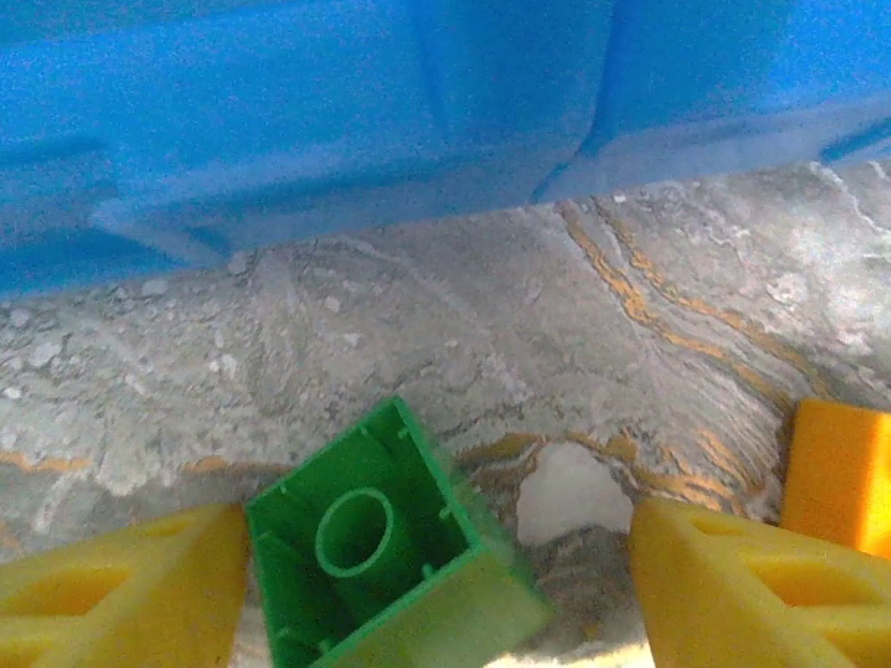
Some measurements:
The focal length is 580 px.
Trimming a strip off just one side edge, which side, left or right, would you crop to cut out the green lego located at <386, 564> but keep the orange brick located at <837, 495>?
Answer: left
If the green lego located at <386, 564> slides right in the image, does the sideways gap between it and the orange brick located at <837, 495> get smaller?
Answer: yes
